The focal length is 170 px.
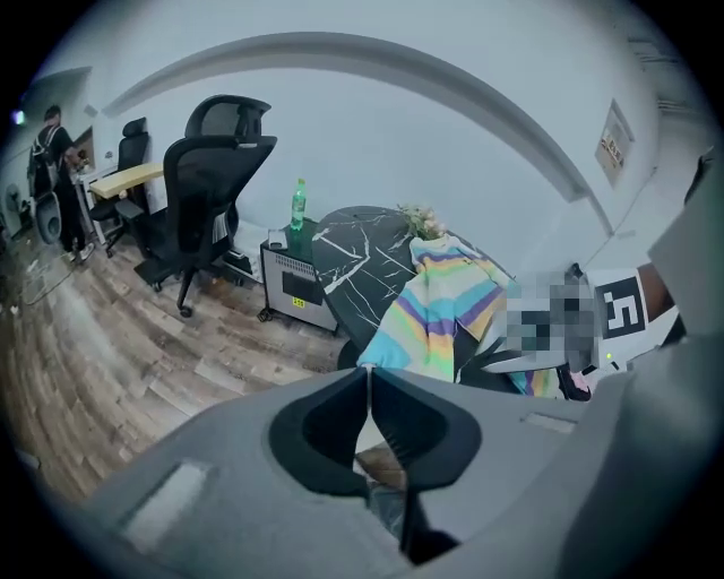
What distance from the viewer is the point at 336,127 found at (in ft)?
2.399

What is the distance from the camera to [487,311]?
0.335 meters

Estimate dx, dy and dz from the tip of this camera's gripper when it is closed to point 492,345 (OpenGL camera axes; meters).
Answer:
(0.132, -0.014, -0.046)

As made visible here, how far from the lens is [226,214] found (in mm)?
668

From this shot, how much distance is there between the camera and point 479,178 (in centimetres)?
80.7

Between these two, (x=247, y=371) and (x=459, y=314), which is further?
(x=247, y=371)

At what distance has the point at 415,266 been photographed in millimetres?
378

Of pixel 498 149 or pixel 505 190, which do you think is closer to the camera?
pixel 498 149

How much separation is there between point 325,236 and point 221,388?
84.9 cm

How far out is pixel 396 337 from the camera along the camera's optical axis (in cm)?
21.1

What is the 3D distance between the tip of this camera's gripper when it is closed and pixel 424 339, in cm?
13.8

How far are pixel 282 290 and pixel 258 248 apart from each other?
15.10 inches

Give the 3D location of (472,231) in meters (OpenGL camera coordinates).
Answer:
(0.727, 0.363, -1.023)

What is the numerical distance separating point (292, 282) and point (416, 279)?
599 millimetres

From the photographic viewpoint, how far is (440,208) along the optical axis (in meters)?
0.964

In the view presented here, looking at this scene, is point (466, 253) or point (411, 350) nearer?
point (411, 350)

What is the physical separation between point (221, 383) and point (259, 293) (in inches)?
23.73

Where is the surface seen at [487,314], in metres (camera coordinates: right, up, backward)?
(0.265, -0.066, -0.323)

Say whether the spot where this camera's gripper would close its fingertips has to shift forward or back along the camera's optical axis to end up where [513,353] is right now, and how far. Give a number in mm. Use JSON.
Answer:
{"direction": "forward", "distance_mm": 36}

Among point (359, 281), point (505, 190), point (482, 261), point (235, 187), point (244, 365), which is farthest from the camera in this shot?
point (505, 190)

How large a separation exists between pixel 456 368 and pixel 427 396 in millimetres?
191

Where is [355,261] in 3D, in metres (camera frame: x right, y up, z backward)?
(-0.018, 0.044, -0.325)

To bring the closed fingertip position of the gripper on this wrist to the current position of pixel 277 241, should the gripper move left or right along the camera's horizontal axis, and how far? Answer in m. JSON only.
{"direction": "left", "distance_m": 0.384}

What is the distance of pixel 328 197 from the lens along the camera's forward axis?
991 millimetres

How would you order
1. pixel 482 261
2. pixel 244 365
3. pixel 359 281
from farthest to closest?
pixel 244 365 → pixel 482 261 → pixel 359 281

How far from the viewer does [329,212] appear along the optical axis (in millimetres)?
1050

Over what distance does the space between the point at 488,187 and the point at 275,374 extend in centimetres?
158.5
